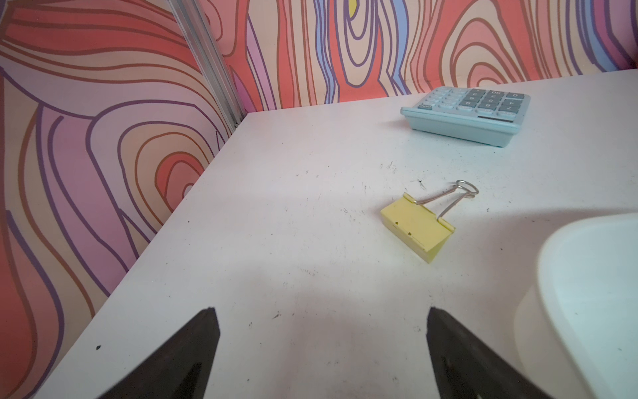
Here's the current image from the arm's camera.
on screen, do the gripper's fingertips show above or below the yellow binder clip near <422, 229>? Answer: Below
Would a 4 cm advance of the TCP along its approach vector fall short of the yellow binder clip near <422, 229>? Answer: Yes
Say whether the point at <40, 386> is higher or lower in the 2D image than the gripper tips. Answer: Lower
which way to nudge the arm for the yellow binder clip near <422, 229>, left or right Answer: right
